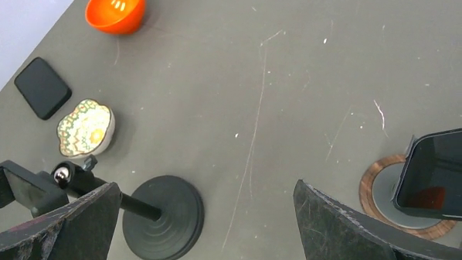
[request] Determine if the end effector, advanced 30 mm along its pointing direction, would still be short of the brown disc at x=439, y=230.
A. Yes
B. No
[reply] A
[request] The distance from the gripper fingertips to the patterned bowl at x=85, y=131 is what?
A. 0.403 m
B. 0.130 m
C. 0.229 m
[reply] A
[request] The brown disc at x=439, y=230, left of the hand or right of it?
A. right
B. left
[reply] A
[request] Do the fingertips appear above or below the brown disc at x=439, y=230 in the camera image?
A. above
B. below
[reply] A
